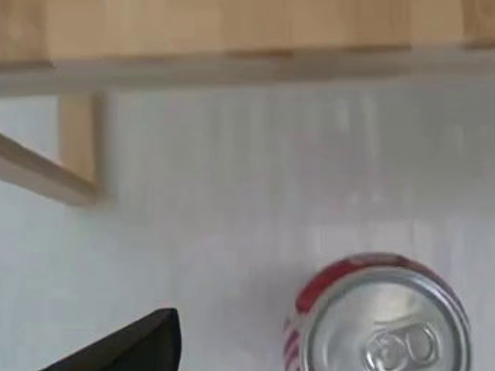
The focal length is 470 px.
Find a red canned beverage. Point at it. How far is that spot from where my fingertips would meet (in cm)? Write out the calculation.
Where the fingertips would meet: at (349, 336), depth: about 10.9 cm
Red canned beverage: at (378, 325), depth: about 14.7 cm
Forward = object depth - fingertip depth = 14.7 - 10.9 = 3.8 cm
Right of the fingertips: about 1.3 cm
Down from the fingertips: about 0.3 cm
Total distance = sqrt(forward^2 + right^2 + down^2) = sqrt(3.8^2 + 1.3^2 + 0.3^2) = 4.0 cm
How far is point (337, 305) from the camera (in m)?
0.149
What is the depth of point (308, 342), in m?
0.148
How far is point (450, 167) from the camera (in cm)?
27.6
